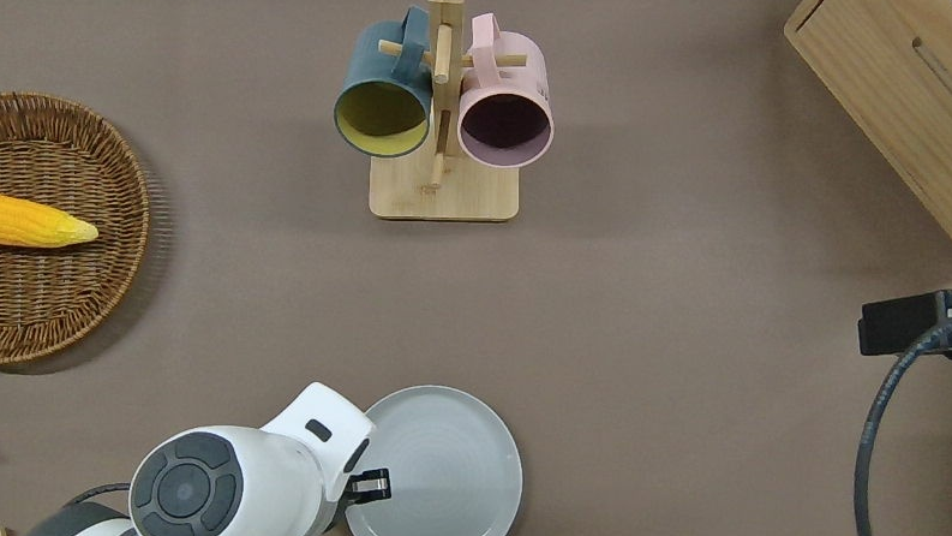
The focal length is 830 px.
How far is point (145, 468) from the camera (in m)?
0.50
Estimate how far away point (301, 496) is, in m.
0.58
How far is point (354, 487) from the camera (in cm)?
72.3
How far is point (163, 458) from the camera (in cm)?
50.1
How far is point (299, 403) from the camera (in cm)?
65.1
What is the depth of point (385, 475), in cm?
74.9
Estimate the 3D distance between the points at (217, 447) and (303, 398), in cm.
15.2
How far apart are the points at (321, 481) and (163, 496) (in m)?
0.14
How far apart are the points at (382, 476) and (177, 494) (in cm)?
27.5
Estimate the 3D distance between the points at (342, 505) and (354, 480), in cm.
3.8
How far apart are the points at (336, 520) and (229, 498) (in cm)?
21.7
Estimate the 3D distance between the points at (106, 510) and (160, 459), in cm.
11.1
